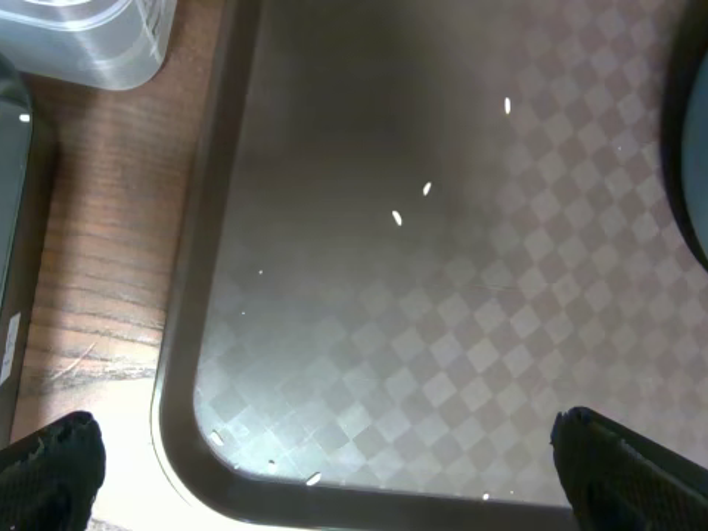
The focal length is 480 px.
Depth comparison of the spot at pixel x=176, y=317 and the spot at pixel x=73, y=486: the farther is the spot at pixel x=176, y=317.
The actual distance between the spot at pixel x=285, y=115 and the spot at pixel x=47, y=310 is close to 11.9 cm.
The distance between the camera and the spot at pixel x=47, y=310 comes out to 17.4 cm.
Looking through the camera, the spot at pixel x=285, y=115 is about 19.0 cm away.
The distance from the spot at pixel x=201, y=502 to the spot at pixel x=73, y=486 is 10.3 cm.
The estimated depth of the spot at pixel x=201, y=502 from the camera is 17.5 cm.
